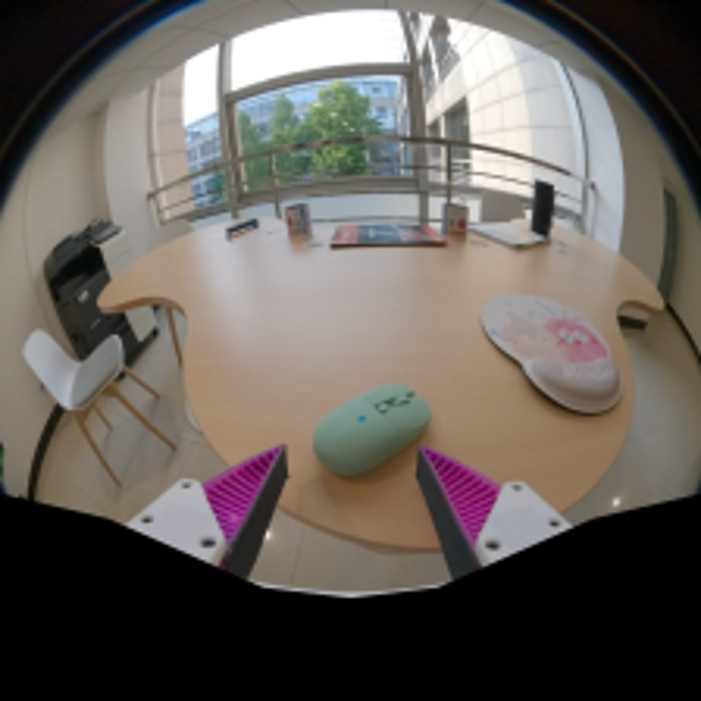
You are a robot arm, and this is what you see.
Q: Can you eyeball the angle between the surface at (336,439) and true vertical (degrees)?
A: roughly 75°
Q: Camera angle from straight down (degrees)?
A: roughly 51°
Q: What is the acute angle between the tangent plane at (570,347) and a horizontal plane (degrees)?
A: roughly 1°
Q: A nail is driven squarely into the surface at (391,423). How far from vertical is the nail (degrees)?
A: roughly 22°
